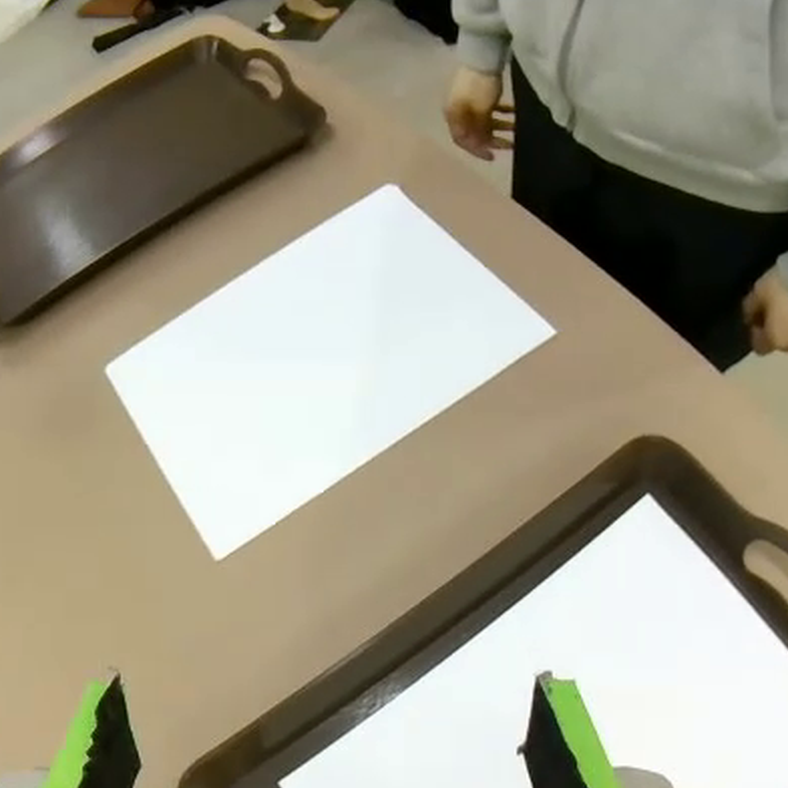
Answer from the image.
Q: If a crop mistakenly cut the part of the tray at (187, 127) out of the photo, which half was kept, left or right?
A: Right.
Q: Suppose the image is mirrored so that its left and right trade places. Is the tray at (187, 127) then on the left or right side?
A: Right.
